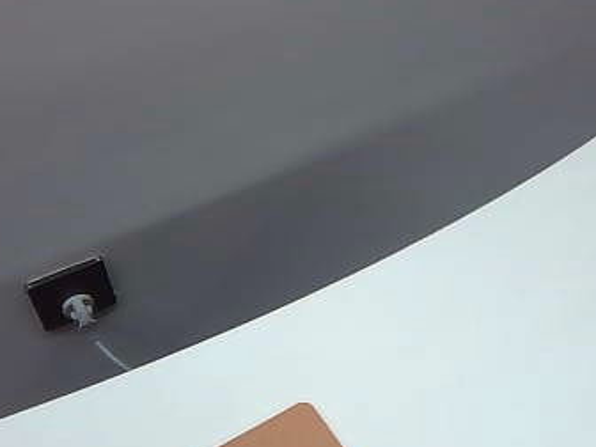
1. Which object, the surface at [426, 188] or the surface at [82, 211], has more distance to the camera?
surface at [426, 188]
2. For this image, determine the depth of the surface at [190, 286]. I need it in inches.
41.9
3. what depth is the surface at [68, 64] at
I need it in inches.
30.3
